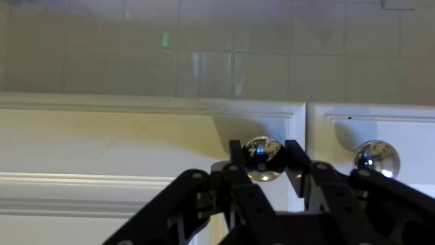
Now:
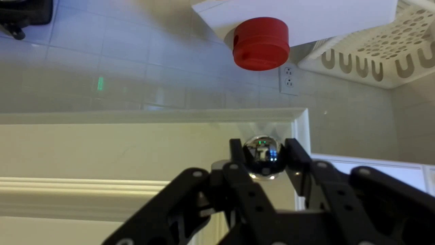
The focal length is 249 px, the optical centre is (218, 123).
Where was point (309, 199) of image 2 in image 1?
on the gripper
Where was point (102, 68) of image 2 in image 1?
[129, 13]
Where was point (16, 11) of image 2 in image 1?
out of view
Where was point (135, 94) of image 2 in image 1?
[171, 40]
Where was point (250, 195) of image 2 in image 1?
on the gripper
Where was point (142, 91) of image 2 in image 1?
[179, 36]
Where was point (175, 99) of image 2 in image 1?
[221, 41]
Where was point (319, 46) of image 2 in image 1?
out of view
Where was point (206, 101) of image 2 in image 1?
[264, 38]
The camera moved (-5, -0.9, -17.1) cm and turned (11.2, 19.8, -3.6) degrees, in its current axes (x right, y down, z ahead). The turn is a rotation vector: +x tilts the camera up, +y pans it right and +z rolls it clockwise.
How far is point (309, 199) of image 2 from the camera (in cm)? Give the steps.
Match in image 1: it moves with the camera, so can't triangulate
Depth ≈ 12.9 cm
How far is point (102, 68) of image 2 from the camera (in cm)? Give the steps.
Match in image 1: (129, 13)
Lens distortion: small
Corrected for the turn = (129, 13) rotated by (-11.2, -19.8, 3.6) degrees = (32, 43)
Shift in x = 32 − 102 = -70 px
Pixels from centre = 32 − 218 = -186 px
Depth = (focal length × move right − pixels from centre × move ahead) / shift = (249 × (-5) − (-186) × (-17.1)) / (-70) = (-1245 − 3180.6) / (-70) = -4425.6 / (-70) = 63.2 cm
